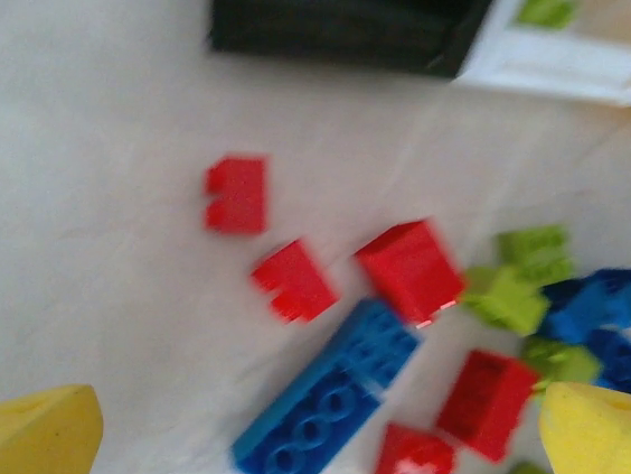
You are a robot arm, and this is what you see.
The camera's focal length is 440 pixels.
### Holding the gripper still, which way must the lime green lego seen at column 507, row 301 be shifted, left or right as the camera sees it, to end up at the gripper?
left

### If the lime green lego seen at column 507, row 301 were reflected across the gripper in the camera view, which side of the gripper would it end up on, left or right?
left

### If the arm jogs its gripper a bit to the left in the camera image, does that move it away from or toward the blue brick seen at column 576, row 312?
away from

